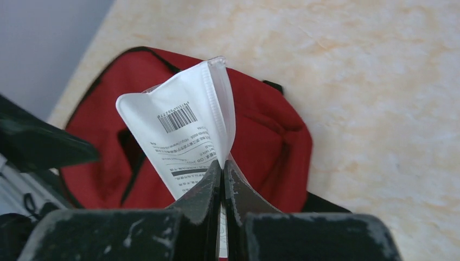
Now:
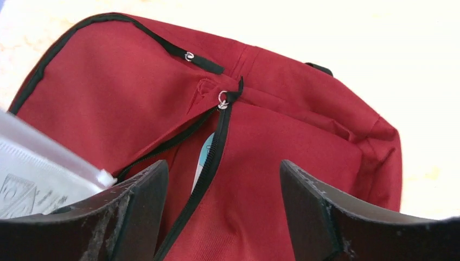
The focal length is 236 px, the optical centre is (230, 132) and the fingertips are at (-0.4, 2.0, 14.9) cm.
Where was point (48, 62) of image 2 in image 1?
[104, 74]
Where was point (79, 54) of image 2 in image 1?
[120, 69]
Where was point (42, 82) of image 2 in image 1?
[99, 86]
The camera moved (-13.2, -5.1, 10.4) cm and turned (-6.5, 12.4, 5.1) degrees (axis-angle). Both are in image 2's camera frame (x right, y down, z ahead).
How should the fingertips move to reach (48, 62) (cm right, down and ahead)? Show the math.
Same point in image 1: (104, 74)
Lens distortion: small
Corrected for the turn = (104, 74) rotated by (6.5, -12.4, -5.1) degrees = (14, 49)
Shift in x = 14 - 48 = -34 px
Pixels from centre = 14 - 230 = -216 px
Depth = (focal length · move right - pixels from centre · move ahead) / shift = (236 · (-13.2) - (-216) · 10.4) / (-34) = (-3115.2 - (-2246.4)) / (-34) = -868.8 / (-34) = 25.6 cm
Right of the camera ≈ -20.1 cm
Down from the camera ≈ -7.6 cm
Offset = (right, down, depth) - fingertips = (-20.1, -7.6, 25.6) - (-0.4, 2.0, 14.9) = (-19.7, -9.6, 10.7) cm
Between the fingers? no
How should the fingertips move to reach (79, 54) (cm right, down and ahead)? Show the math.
Same point in image 1: (120, 69)
Lens distortion: small
Corrected for the turn = (120, 69) rotated by (6.5, -12.4, -5.1) degrees = (35, 42)
Shift in x = 35 - 79 = -44 px
Pixels from centre = 35 - 230 = -195 px
Depth = (focal length · move right - pixels from centre · move ahead) / shift = (236 · (-13.2) - (-195) · 10.4) / (-44) = (-3115.2 - (-2028)) / (-44) = -1087.2 / (-44) = 24.7 cm
Right of the camera ≈ -16.0 cm
Down from the camera ≈ -8.3 cm
Offset = (right, down, depth) - fingertips = (-16.0, -8.3, 24.7) - (-0.4, 2.0, 14.9) = (-15.6, -10.3, 9.8) cm
Between the fingers? no
